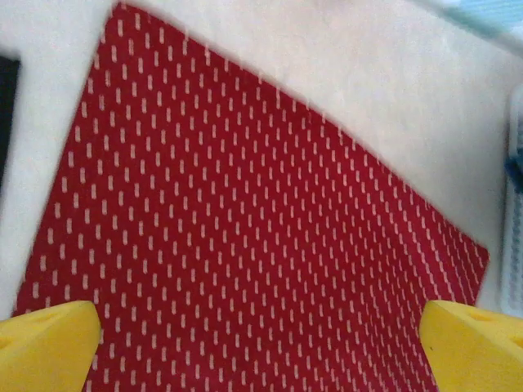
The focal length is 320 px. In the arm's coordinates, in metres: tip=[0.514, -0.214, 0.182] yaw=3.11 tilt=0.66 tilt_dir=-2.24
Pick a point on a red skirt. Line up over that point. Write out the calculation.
Red skirt: pixel (245, 228)
Spot straight below the gripper: (169, 258)
Error right in the picture ≈ 0.056 m
Error up in the picture ≈ 0.020 m
Picture right, in the arm's axes = (cos(yaw), sin(yaw)) = (cos(3.11), sin(3.11)) = (-1.000, 0.032)
Picture up, in the arm's axes = (-sin(yaw), cos(yaw)) = (-0.032, -1.000)
Move = error right × picture right + error up × picture up = 0.056 × (-1.000, 0.032) + 0.020 × (-0.032, -1.000) = (-0.057, -0.018) m
New position = tip + move = (0.514, -0.214) + (-0.057, -0.018) = (0.457, -0.232) m
Distance to move = √((-0.057)² + (-0.018)²) = 0.060 m
Lined up to begin with (within 0.02 m)? 0.060 ≥ 0.02, so no
